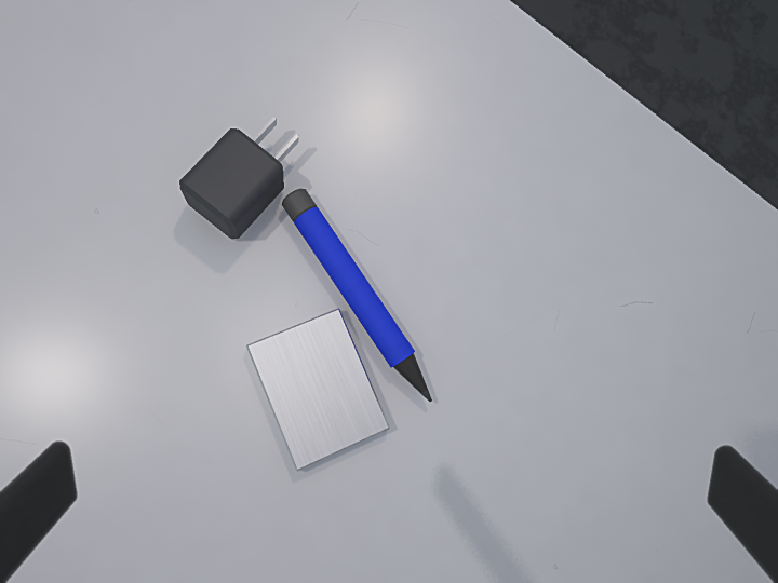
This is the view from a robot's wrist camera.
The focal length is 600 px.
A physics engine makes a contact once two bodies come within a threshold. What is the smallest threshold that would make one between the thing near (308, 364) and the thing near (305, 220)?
approximately 0.4cm
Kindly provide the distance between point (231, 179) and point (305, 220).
approximately 3.6cm
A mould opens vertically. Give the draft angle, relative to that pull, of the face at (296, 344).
approximately 90 deg
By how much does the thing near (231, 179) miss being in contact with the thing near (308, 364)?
approximately 4.6cm
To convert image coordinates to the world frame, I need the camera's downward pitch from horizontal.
approximately 76 deg
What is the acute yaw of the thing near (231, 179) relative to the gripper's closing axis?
approximately 53 deg
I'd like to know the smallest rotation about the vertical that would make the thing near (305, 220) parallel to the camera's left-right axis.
approximately 56 deg
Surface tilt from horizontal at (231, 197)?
approximately 0 deg
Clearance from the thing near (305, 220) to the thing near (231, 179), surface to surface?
approximately 0.4cm
